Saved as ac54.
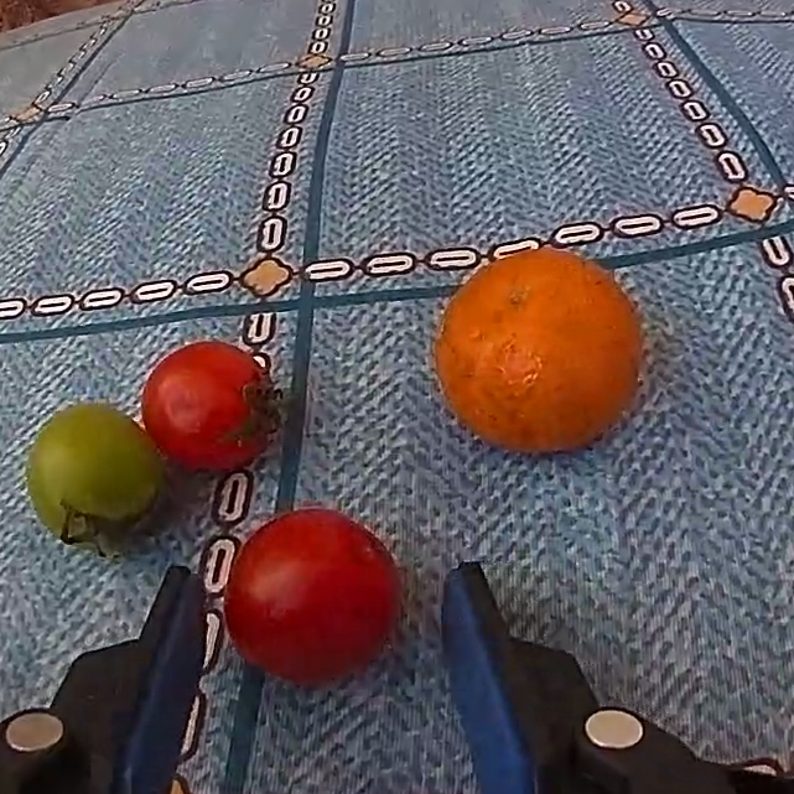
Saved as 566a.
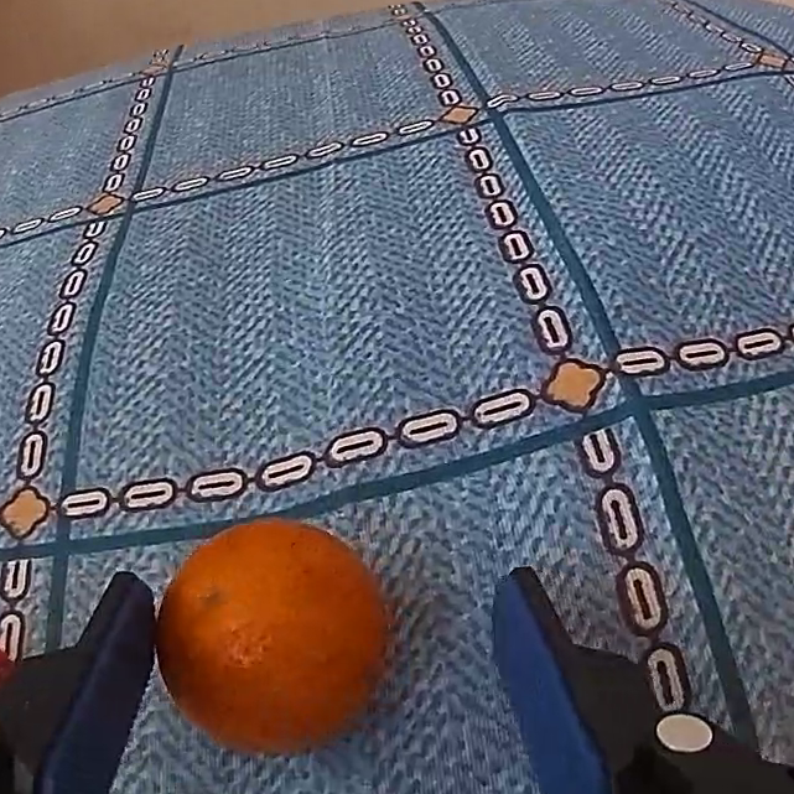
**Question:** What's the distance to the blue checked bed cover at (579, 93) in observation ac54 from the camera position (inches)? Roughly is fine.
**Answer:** 9 inches, roughly.

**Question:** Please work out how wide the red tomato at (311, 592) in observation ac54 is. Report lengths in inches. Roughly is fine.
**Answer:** I'd put it at 1 inch.

